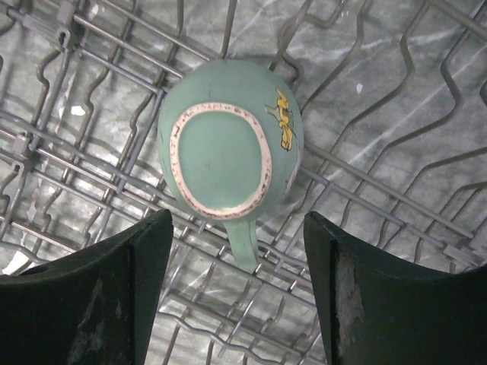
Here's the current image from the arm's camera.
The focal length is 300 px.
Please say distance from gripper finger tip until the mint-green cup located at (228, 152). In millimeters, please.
39
